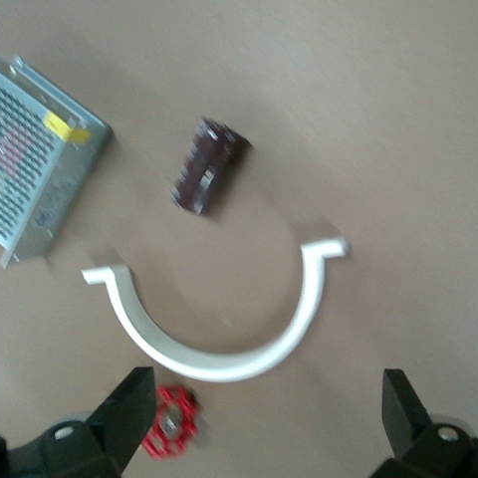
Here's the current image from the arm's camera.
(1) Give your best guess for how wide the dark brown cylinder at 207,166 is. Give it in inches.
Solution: About 1.1in.
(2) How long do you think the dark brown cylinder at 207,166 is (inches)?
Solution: About 2.5in.
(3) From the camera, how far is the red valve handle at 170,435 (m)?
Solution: About 0.287m.
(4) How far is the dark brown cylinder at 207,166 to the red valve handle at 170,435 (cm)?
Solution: About 20.1cm.
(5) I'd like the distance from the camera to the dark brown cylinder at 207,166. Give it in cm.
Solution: About 25.8cm.
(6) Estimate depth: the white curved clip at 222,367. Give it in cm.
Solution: About 29.2cm.
